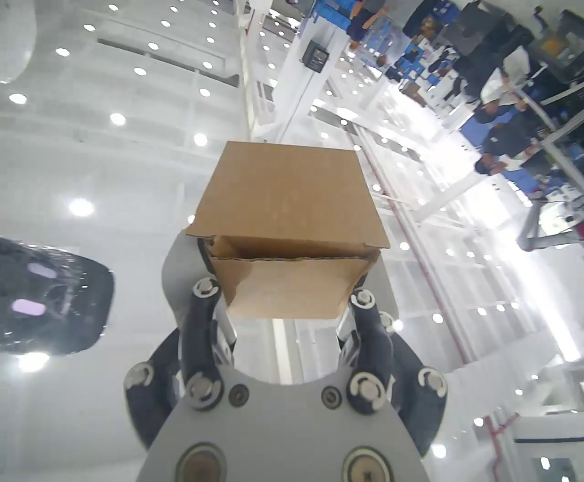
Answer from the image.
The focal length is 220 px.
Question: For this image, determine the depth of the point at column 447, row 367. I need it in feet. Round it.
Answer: 23

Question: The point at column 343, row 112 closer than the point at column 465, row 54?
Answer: no

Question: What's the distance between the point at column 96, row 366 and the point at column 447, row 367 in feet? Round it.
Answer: 33

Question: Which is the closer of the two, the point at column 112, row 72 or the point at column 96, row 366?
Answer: point at column 96, row 366

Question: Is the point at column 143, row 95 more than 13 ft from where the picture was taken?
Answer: yes

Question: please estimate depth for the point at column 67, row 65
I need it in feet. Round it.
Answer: 24

